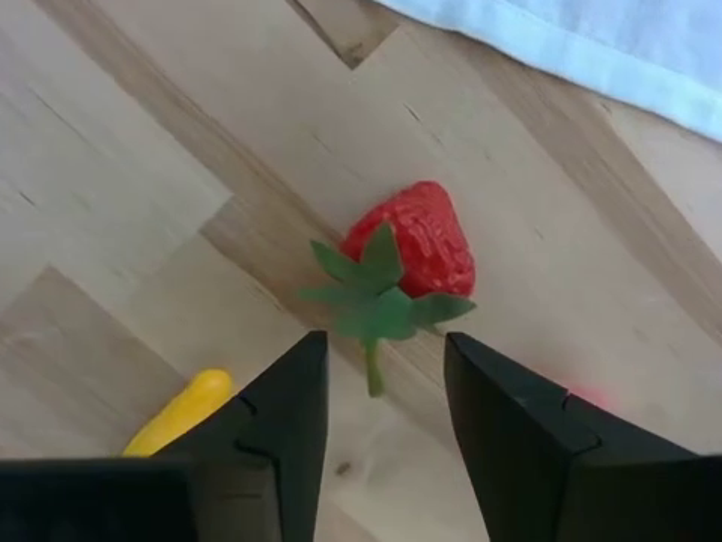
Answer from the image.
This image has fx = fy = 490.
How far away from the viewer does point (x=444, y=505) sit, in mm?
Approx. 151mm
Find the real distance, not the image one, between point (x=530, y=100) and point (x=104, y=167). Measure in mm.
Approx. 115mm
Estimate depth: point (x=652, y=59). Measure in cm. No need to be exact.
Approx. 14cm
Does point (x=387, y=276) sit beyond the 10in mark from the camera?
No
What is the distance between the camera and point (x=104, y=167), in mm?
Approx. 119mm
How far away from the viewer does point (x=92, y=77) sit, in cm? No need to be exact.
Approx. 12cm
